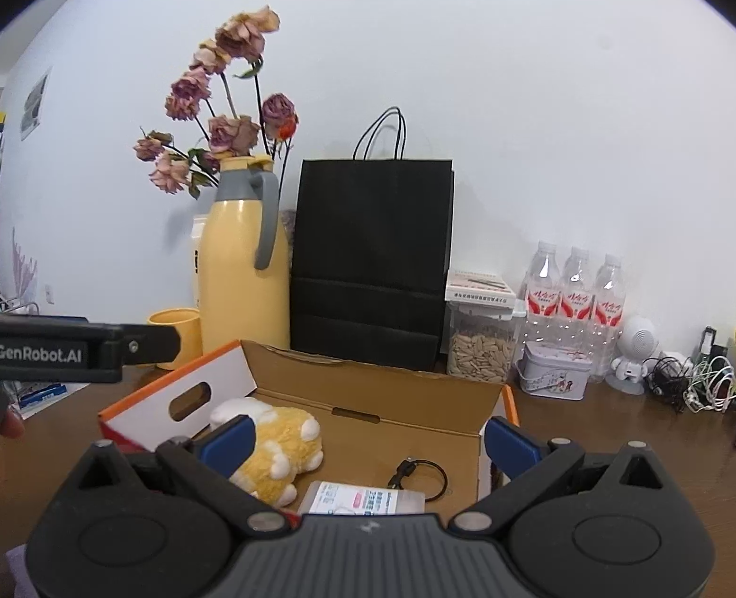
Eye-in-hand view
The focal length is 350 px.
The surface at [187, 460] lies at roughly 7 centimeters from the camera.
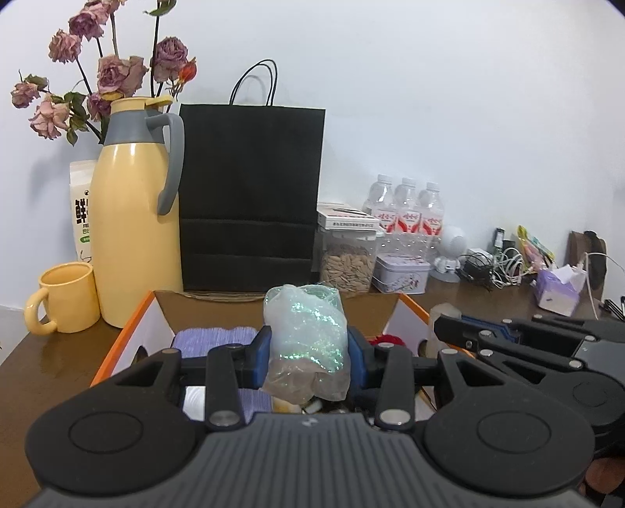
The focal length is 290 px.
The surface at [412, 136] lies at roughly 60 centimeters from the camera.
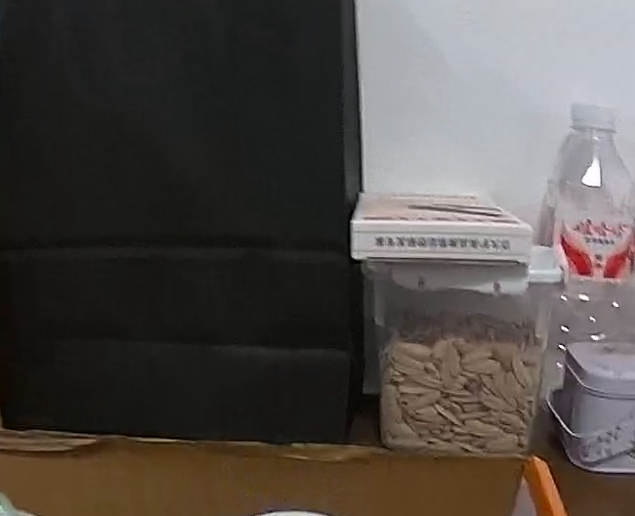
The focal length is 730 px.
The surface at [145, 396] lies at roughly 47 centimeters from the camera.
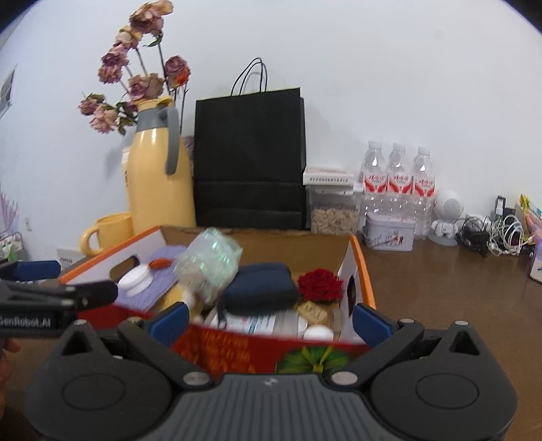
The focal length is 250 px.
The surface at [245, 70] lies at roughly 54 centimeters from the camera.
